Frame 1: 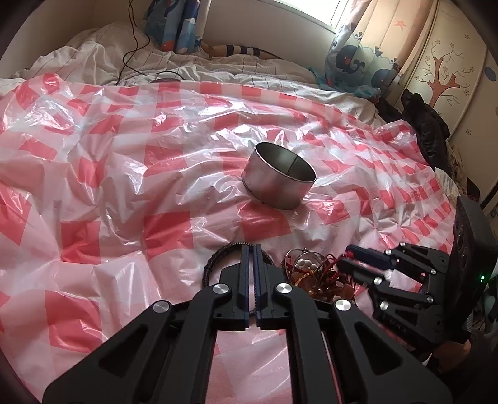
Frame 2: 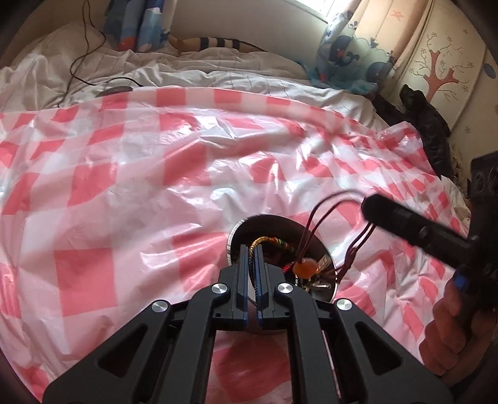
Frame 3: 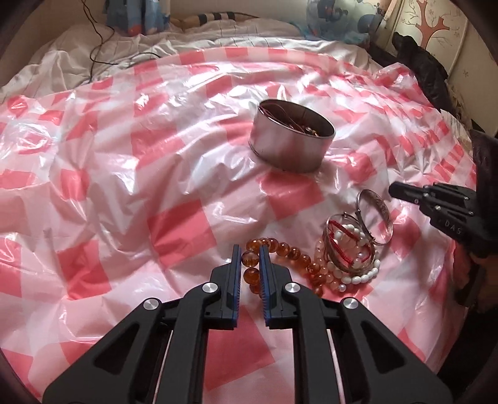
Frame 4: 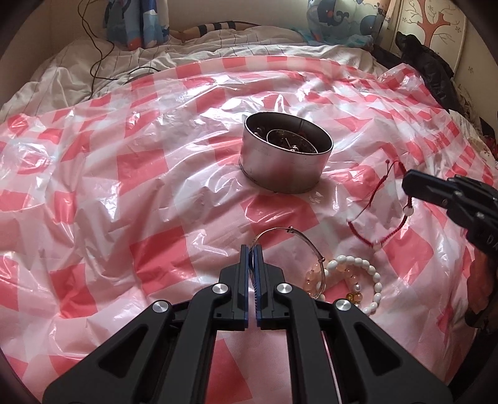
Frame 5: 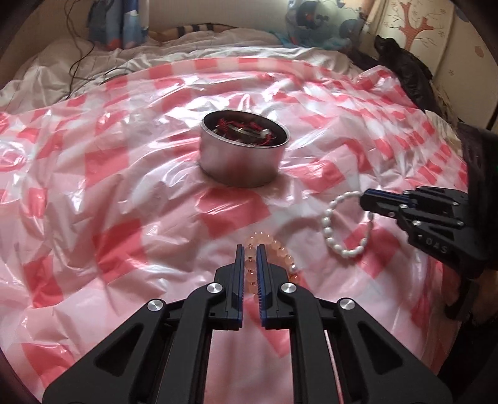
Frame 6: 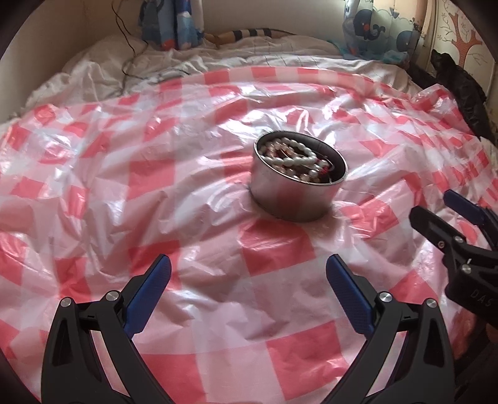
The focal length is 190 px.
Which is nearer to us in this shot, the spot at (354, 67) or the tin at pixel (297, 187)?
The tin at pixel (297, 187).

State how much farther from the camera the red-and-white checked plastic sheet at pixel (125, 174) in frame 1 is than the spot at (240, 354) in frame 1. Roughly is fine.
61 millimetres.

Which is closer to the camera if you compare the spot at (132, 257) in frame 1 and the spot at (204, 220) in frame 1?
The spot at (132, 257) in frame 1.

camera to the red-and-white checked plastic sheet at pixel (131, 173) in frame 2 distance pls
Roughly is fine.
163 millimetres.

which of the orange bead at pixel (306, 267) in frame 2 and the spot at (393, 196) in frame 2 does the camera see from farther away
The spot at (393, 196) in frame 2.

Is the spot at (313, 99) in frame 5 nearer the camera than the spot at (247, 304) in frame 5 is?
Nope.

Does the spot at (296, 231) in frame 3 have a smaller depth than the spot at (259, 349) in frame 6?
Nope.

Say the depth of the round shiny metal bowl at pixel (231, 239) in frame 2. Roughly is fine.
136 millimetres.

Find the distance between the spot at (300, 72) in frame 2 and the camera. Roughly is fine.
710 millimetres.

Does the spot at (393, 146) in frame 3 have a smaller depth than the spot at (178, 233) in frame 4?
Nope.

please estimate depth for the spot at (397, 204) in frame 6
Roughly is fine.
168 millimetres.

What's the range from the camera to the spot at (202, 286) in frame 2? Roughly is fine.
143 millimetres.

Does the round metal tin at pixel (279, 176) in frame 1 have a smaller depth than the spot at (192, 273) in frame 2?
Nope.

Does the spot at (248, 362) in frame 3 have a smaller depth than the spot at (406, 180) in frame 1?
Yep.

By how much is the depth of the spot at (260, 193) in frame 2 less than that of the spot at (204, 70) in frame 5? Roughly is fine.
141 millimetres.

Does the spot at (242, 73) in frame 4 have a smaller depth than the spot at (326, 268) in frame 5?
Nope.

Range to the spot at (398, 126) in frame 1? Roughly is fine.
629 millimetres.

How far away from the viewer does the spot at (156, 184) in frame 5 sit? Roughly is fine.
169 millimetres.

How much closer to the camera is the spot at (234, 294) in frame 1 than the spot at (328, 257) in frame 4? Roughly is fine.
69 millimetres.

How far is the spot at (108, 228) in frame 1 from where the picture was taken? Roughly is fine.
160 millimetres.

